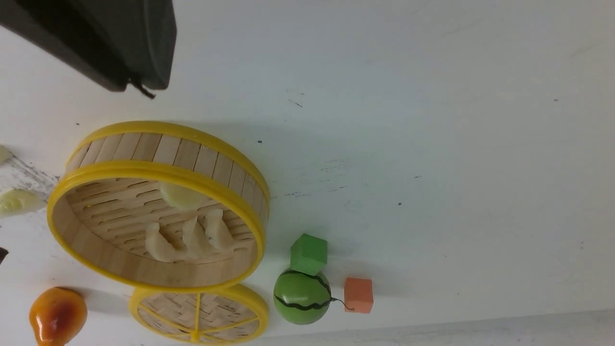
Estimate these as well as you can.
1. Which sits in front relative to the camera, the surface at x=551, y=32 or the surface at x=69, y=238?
the surface at x=551, y=32
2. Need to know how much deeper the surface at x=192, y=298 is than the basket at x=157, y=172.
0.251 metres
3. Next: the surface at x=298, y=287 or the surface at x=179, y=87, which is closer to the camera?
the surface at x=179, y=87
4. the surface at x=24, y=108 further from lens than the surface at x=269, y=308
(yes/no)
no
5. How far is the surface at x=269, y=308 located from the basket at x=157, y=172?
0.396 metres
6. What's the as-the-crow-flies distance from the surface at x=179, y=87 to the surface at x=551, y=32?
0.304 metres
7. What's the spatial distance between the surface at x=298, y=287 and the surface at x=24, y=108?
0.356 metres
